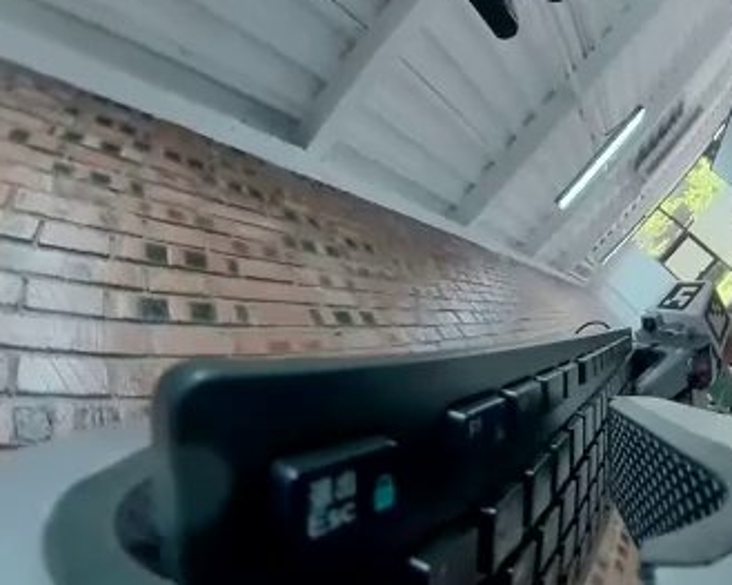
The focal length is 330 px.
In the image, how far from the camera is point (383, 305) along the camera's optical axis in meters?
0.930

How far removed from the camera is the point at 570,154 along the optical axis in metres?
2.728

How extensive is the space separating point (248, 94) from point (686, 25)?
417.8 cm

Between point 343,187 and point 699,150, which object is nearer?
point 343,187

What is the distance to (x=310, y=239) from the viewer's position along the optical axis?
0.956m

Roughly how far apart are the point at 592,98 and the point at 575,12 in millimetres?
882

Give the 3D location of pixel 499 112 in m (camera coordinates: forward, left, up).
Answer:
(2.054, -0.928, 1.304)

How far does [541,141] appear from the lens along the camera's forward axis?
7.290 ft

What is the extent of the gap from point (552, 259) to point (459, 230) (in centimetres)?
295.7

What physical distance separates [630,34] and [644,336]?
9.670 ft

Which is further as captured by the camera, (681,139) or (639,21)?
(681,139)

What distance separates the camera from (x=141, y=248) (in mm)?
569

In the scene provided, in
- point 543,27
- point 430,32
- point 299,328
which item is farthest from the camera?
point 543,27

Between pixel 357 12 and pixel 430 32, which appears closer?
pixel 357 12

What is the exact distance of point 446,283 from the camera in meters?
1.334

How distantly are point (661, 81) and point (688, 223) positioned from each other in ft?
8.466

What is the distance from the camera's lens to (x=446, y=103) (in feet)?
5.952

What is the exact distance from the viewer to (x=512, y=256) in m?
2.825

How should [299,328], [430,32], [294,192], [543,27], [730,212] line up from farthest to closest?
[730,212], [543,27], [430,32], [294,192], [299,328]

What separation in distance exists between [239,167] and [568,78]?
8.378 ft

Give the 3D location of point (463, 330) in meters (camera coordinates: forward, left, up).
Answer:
(1.111, -0.328, -0.135)

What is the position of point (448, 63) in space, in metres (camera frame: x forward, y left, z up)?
(1.589, -0.421, 1.303)

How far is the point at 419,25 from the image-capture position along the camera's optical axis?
1179 millimetres
